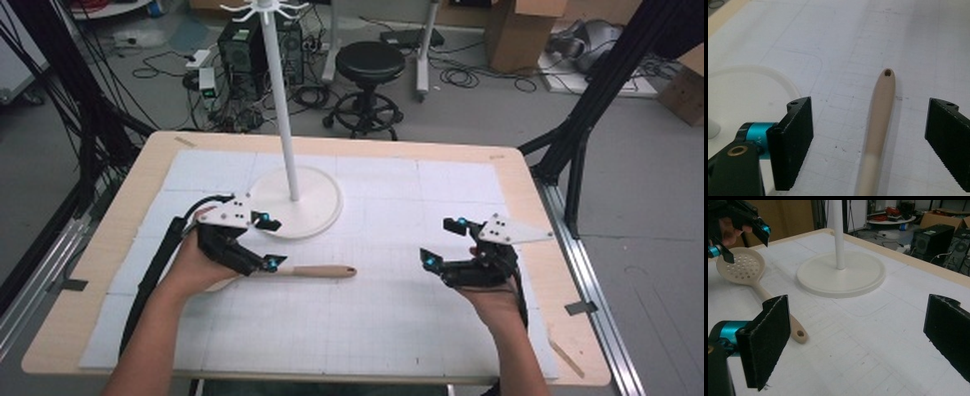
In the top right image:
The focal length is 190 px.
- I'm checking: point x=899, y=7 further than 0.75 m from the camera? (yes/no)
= no
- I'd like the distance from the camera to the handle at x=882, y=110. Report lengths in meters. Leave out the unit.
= 0.206
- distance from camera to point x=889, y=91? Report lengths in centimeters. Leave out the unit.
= 22.1
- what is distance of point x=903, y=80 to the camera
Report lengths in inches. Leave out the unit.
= 9.8
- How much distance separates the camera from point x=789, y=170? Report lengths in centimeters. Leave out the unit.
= 7.6
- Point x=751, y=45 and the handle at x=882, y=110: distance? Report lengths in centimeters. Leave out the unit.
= 24.8
